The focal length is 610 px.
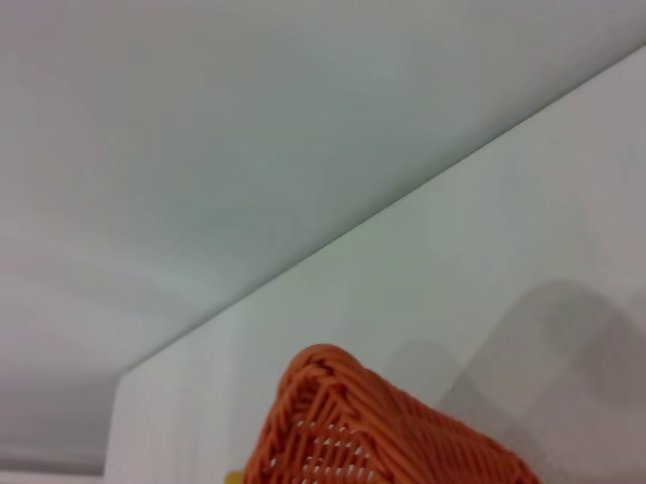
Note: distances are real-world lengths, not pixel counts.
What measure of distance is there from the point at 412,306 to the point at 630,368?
0.15 m

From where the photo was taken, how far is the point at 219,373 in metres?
0.61

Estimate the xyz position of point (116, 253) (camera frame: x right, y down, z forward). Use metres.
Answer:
(-0.188, 0.009, 0.541)

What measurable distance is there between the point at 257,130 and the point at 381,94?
8.4 cm

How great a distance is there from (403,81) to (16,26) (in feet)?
0.70

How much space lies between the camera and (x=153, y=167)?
432 millimetres

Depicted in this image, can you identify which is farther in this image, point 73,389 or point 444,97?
point 73,389

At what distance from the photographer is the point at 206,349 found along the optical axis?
0.65 metres

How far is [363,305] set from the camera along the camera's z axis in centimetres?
44.5

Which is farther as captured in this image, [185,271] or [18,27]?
[185,271]

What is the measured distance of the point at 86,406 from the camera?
3.152 feet

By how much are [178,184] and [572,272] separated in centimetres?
27.9

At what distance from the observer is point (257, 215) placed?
1.604ft

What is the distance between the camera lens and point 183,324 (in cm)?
68.8

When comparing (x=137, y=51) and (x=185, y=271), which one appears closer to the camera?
(x=137, y=51)

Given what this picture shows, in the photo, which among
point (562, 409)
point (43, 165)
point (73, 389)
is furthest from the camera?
point (73, 389)

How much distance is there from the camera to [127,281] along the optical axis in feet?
1.94

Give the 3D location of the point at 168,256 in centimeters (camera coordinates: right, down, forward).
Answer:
(-14.5, 1.2, 54.9)

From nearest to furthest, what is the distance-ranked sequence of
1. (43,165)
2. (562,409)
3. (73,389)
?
(562,409)
(43,165)
(73,389)

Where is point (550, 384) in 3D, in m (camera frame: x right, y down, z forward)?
(0.107, 0.068, 0.298)

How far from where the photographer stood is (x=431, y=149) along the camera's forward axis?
418 millimetres

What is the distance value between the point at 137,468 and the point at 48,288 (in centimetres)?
24.7

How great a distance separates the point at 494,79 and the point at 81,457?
1.07 metres
